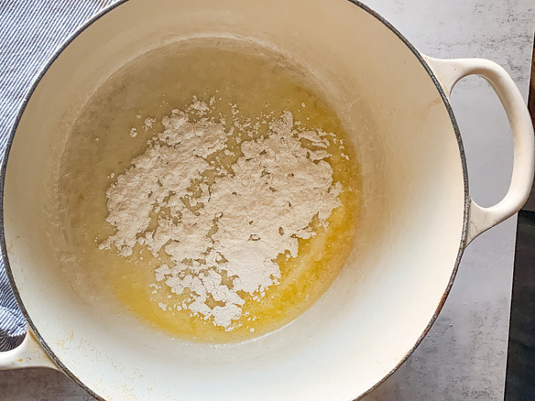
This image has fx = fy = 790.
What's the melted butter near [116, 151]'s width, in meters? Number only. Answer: 0.212
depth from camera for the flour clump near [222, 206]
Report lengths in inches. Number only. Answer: 21.6
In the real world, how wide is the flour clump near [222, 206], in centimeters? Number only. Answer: 17.1
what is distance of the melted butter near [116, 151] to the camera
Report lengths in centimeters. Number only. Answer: 55.7
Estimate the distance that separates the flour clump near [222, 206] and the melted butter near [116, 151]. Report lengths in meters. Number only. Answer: 0.084
